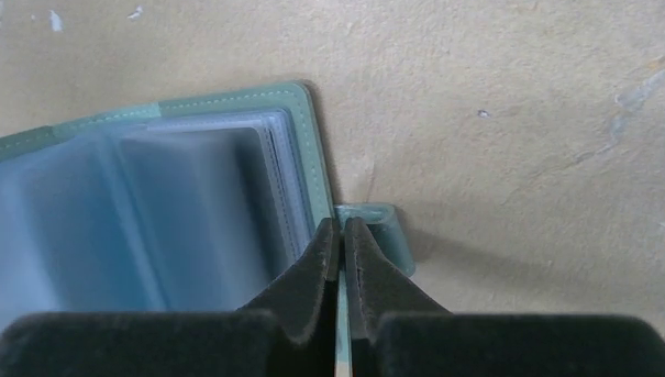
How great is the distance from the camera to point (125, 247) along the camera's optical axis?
17.9 centimetres

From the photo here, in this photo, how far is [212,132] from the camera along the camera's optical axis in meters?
0.16

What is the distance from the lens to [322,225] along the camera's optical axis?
0.14 meters

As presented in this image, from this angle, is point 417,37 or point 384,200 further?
point 384,200

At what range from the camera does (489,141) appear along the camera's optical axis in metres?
0.13

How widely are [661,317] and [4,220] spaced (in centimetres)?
20.9

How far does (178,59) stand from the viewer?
0.16 meters

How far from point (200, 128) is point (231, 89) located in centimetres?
1.6

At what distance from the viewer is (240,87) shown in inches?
6.10

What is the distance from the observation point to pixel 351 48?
5.39 inches

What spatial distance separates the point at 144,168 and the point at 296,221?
5.6 cm

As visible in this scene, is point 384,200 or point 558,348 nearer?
point 558,348

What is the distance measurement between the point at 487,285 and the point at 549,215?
30mm

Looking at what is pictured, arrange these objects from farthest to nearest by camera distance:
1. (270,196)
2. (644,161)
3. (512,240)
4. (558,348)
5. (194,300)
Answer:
1. (194,300)
2. (270,196)
3. (512,240)
4. (644,161)
5. (558,348)

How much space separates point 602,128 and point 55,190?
6.71 inches

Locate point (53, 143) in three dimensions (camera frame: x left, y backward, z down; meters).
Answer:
(0.095, -0.165, -0.015)

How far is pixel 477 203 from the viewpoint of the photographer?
0.14m

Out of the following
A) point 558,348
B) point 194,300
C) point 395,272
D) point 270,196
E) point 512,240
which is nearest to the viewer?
point 558,348

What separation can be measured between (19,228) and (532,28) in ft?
0.57

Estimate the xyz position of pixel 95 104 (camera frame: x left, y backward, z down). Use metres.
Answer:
(0.089, -0.181, -0.031)

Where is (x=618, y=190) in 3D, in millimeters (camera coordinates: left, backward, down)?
(-77, -125, 1)

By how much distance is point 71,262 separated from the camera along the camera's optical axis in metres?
0.17

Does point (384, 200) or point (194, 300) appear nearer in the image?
point (384, 200)
